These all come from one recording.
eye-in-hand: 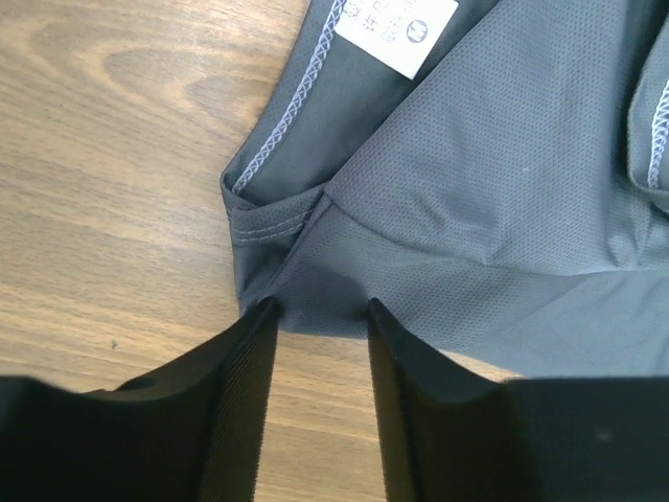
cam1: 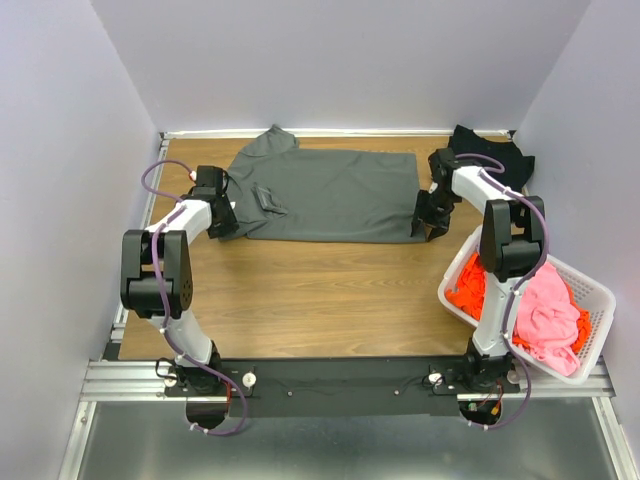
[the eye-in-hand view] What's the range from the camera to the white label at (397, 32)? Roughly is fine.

approx. 13 centimeters

